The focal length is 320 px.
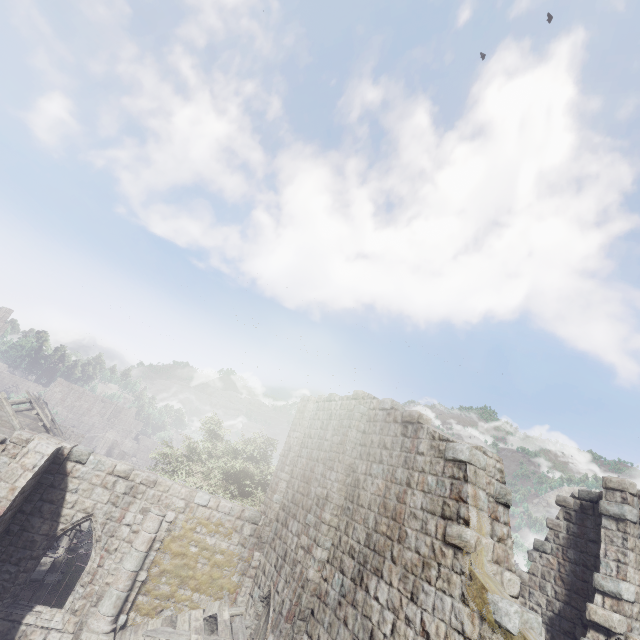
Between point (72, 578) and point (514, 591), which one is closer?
point (514, 591)

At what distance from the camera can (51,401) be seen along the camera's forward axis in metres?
71.1

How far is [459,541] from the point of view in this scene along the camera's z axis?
24.0 ft

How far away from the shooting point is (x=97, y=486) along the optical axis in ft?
40.7

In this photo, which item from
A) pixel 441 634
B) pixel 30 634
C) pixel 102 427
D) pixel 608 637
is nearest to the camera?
pixel 441 634

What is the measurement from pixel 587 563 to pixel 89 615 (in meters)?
18.5

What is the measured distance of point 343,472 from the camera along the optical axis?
38.4 feet

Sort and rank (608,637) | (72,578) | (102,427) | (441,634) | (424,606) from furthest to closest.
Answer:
(102,427) > (72,578) > (608,637) > (424,606) > (441,634)

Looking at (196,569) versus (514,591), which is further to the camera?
(196,569)

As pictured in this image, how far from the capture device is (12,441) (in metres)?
11.5

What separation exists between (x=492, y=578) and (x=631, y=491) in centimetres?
910

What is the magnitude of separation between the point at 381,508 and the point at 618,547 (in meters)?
8.75

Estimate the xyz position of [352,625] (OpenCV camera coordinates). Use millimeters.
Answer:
(874, 8212, 8602)

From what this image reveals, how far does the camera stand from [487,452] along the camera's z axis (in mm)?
8812

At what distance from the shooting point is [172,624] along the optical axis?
12.1 meters

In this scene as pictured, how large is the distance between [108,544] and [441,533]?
12.2 meters

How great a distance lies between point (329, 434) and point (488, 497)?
23.8 feet

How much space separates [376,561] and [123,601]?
971 centimetres

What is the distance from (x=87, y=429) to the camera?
74750mm

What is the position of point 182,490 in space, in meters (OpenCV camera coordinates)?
(-5.87, 7.28, 13.67)

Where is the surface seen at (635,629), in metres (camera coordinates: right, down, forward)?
(9.91, 9.72, 10.05)

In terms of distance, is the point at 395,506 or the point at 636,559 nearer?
the point at 395,506

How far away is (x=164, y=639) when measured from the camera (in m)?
11.3
